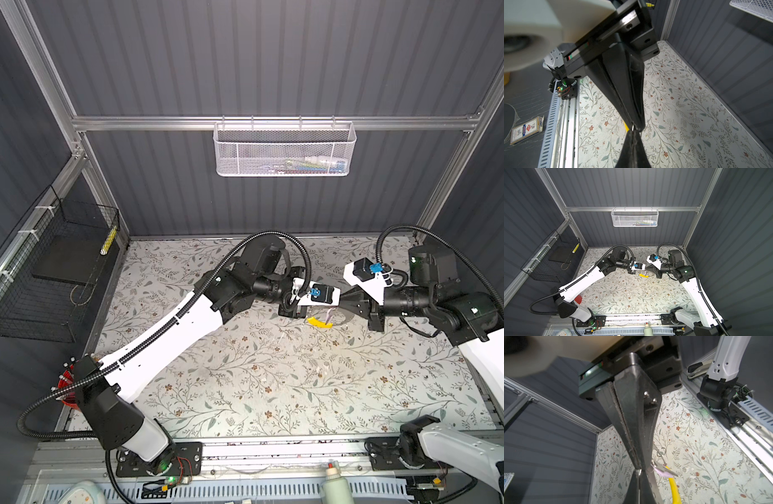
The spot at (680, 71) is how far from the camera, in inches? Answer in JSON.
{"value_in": 24.6}
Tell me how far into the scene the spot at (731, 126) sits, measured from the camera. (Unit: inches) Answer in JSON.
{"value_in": 16.9}
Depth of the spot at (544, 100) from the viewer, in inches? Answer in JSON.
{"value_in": 18.5}
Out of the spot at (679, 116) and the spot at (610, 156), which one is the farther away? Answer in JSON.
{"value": "spot at (679, 116)"}
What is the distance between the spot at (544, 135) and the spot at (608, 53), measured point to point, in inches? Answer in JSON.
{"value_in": 19.8}
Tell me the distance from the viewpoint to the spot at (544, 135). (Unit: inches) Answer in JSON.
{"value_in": 14.9}
